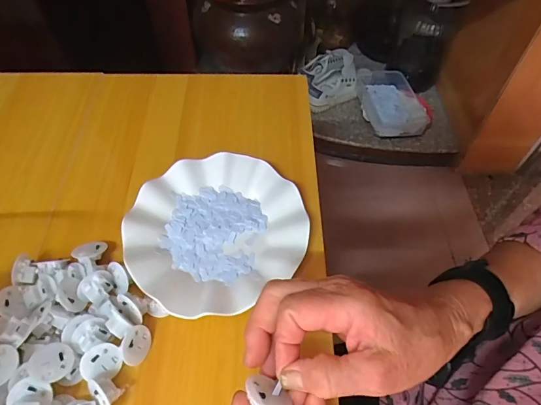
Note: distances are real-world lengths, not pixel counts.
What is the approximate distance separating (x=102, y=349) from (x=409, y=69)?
1.15m

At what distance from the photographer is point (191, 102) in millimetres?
536

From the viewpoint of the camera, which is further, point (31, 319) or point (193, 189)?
point (193, 189)

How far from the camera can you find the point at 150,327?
0.36 m

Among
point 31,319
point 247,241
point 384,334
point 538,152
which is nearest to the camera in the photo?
point 384,334

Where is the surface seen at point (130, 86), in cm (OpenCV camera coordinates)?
(-19.6, -16.3, 55.2)

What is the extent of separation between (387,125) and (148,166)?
0.79 m

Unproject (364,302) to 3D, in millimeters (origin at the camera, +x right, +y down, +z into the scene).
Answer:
(56, 60, 237)

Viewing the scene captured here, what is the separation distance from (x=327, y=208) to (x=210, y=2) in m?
0.64

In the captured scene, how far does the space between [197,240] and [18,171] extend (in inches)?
9.57

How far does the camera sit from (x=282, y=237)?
0.41 metres

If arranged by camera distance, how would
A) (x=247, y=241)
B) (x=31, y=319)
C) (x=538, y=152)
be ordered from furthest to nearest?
(x=538, y=152), (x=247, y=241), (x=31, y=319)

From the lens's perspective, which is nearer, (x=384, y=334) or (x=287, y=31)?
(x=384, y=334)

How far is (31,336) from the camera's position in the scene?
1.147 feet

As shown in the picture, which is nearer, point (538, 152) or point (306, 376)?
point (306, 376)

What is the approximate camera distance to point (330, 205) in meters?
1.11

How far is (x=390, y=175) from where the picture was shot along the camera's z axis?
114.1cm

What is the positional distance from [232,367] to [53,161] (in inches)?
12.97

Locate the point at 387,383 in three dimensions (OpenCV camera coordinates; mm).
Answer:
(69, 107, 233)

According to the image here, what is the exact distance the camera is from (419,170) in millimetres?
1142

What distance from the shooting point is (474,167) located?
110.2cm

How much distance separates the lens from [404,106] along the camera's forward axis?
1.17 meters

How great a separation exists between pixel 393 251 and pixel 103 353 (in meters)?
0.80
